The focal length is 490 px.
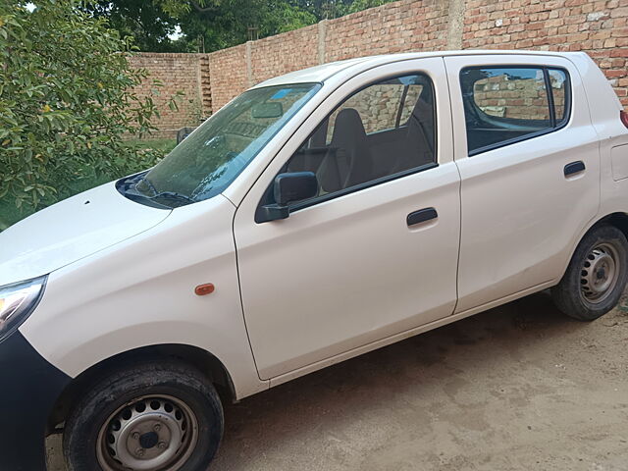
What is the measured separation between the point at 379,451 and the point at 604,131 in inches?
99.0

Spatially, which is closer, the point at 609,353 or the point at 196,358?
the point at 196,358

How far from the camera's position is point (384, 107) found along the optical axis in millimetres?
3035

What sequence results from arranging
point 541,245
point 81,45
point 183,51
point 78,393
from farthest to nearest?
point 183,51 > point 81,45 > point 541,245 > point 78,393

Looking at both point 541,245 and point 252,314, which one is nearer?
point 252,314

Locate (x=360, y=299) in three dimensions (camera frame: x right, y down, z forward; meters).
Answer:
(0.24, 0.33, 2.53)

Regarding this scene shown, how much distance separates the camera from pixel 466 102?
2.83 m

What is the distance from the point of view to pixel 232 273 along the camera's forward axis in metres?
2.19

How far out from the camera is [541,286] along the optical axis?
3.23 meters

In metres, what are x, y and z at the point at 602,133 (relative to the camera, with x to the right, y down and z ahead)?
(1.91, -0.67, 3.22)

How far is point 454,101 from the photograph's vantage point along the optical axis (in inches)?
109

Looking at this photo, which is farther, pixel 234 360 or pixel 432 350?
pixel 432 350

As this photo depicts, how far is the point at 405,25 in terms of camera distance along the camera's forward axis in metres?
7.88

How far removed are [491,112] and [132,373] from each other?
2575mm

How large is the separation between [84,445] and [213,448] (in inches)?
23.0

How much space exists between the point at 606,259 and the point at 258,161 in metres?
2.74

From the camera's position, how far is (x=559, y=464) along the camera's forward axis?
2363 mm

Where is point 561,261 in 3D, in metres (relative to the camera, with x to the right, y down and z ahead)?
(1.64, 0.17, 3.21)

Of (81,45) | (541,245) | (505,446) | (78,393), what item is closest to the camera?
(78,393)

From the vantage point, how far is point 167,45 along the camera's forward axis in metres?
24.2

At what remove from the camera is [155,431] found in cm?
219

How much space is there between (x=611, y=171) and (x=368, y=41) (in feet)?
21.1

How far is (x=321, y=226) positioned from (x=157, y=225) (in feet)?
2.48
